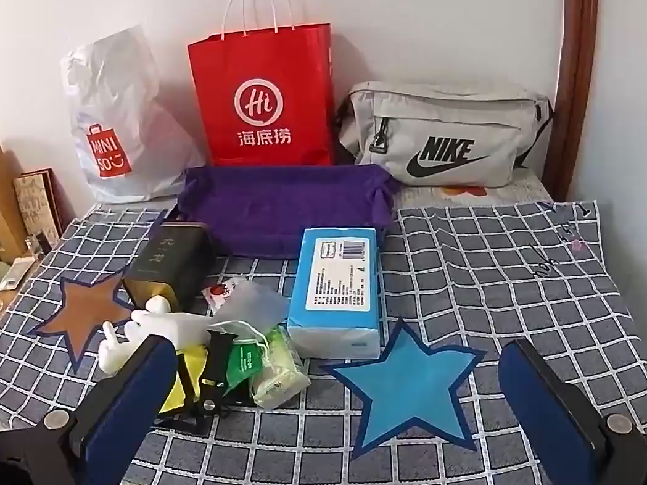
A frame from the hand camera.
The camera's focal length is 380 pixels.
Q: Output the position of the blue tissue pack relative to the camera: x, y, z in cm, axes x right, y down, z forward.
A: (-0.6, 8.7, 35.7)
